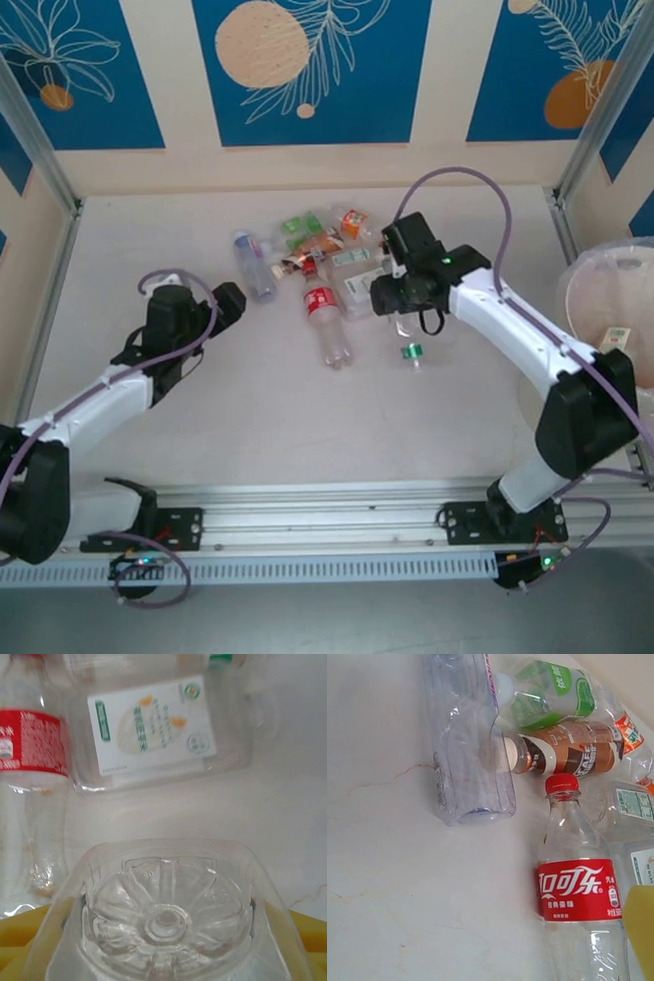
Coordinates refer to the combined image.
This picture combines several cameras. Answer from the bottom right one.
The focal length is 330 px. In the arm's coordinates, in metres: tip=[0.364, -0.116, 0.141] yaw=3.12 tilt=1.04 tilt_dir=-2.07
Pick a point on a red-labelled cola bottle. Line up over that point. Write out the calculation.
Red-labelled cola bottle: at (578, 890)
Going straight down, the gripper lands at: (327, 917)
Gap right in the picture ≈ 0.171 m
Gap up in the picture ≈ 0.020 m
Picture right, in the arm's axes = (cos(yaw), sin(yaw)) = (cos(3.12), sin(3.12)) = (-1.000, 0.022)
Picture up, in the arm's axes = (-sin(yaw), cos(yaw)) = (-0.022, -1.000)
Move = gap right · picture right + gap up · picture up = 0.171 · (-1.000, 0.022) + 0.020 · (-0.022, -1.000) = (-0.171, -0.016) m
Goal = tip + move = (0.364, -0.116) + (-0.171, -0.016) = (0.193, -0.132) m
Length of the move = √((-0.171)² + (-0.016)²) = 0.172 m
Lined up to begin with (within 0.02 m)? 0.172 ≥ 0.02, so no
